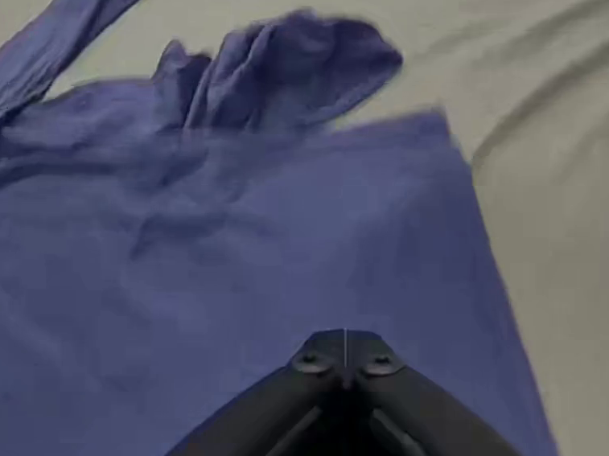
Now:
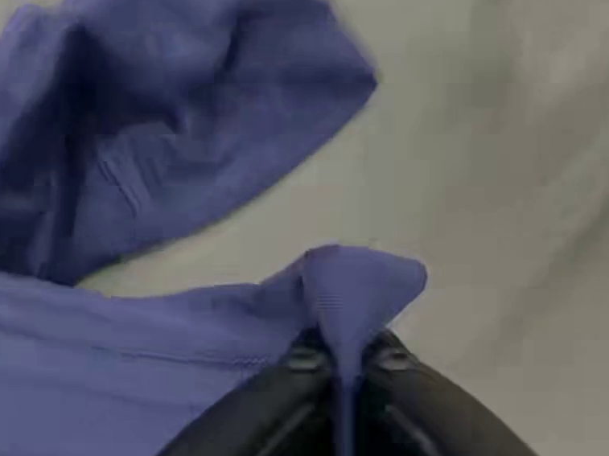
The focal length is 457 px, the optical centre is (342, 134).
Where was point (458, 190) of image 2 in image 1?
[453, 104]
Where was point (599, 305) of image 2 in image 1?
[541, 149]
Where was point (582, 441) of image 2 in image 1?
[548, 214]
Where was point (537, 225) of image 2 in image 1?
[497, 116]
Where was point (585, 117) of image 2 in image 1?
[520, 72]
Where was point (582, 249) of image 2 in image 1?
[525, 126]
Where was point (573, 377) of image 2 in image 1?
[533, 181]
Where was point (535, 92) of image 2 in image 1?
[490, 63]
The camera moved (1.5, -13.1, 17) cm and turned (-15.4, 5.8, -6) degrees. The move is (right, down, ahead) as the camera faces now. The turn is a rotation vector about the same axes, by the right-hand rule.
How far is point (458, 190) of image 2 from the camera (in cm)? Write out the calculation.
In image 1: (453, 104)
Lens distortion: small
Without the rotation = (453, 104) rotated by (15.4, -5.8, 6) degrees = (418, -13)
Disparity in y = -13 - 190 = -203 px
Pixels from centre = -13 - 134 = -147 px
Depth = (focal length * move down - pixels from centre * move ahead) / disparity = (457 * (-13.1) - (-147) * 17) / (-203) = (-5986.7 - (-2499)) / (-203) = -3487.7 / (-203) = 17.2 cm
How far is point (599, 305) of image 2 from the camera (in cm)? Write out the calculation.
In image 1: (541, 149)
Lens distortion: too large to triangulate
Estimated depth ~ 15.6 cm
